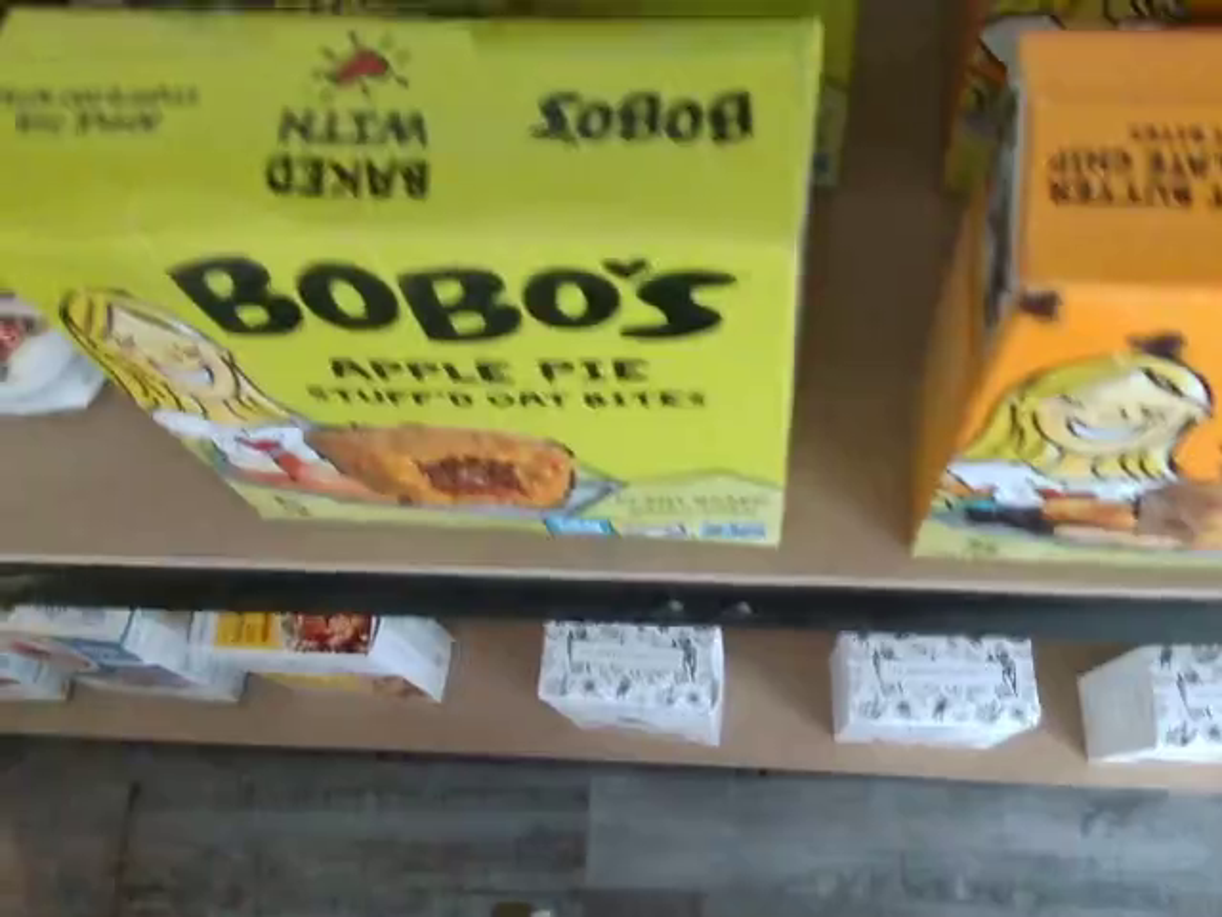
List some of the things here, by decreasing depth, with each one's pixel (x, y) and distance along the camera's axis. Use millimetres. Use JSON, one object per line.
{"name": "white and yellow box", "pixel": [21, 677], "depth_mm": 954}
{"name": "white and yellow box", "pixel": [102, 648], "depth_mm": 846}
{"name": "white and yellow box", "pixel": [323, 650], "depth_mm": 810}
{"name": "white patterned box", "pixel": [661, 681], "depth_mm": 792}
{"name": "white patterned box", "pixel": [886, 688], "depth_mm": 775}
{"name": "white patterned box", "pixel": [1150, 702], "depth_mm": 767}
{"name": "yellow-green snack box", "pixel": [841, 83], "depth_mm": 316}
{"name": "orange snack box", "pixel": [1074, 379], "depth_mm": 210}
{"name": "yellow-green snack box", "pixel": [533, 276], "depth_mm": 203}

